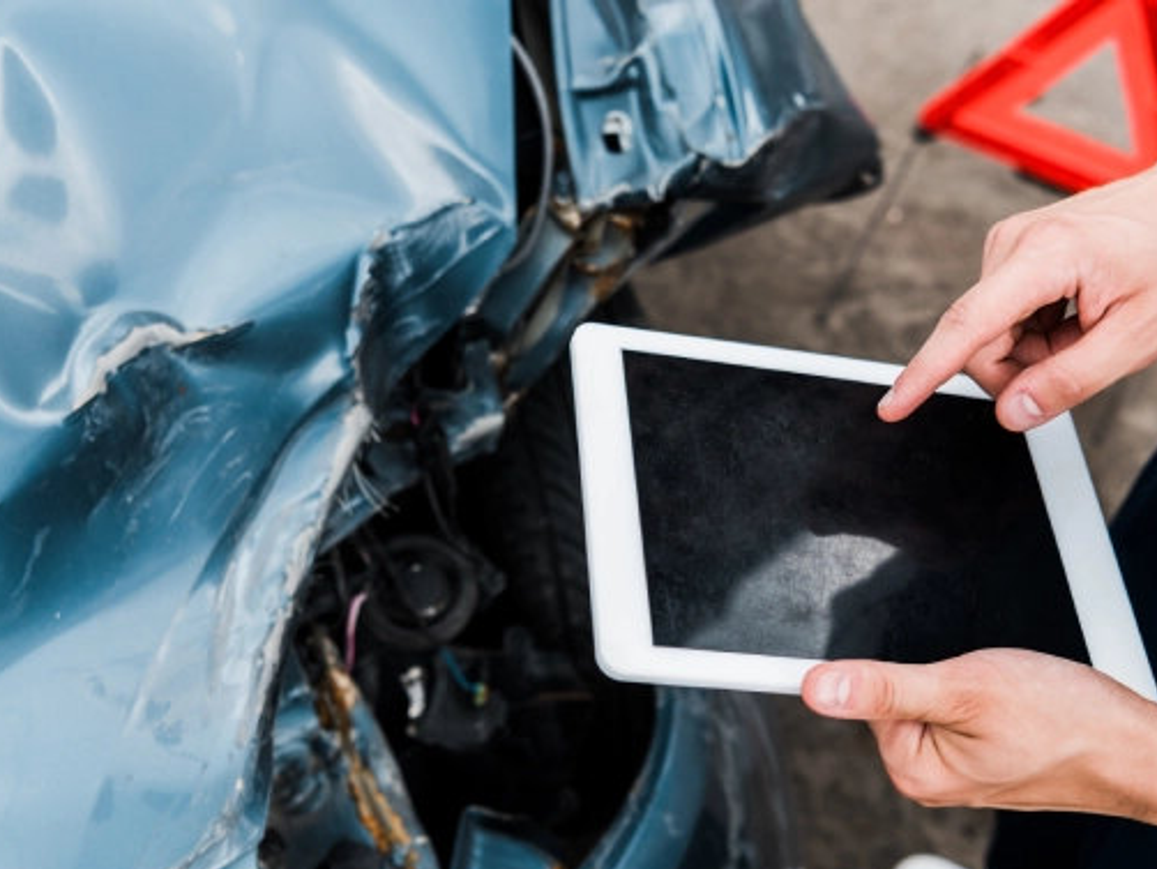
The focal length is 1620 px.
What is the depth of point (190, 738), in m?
0.652
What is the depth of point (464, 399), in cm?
83.7
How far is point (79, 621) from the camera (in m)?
0.649
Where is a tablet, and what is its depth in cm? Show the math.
Position in the image: (826, 519)
Endpoints: (581, 469), (1121, 579)
Apparent size = √((1121 − 581)² + (579 − 469)²) = 551 px
Actual size ≈ 23.5 cm
Depth = focal length × actual size / apparent size = 1620 × 23.5 / 551 = 69.1 cm
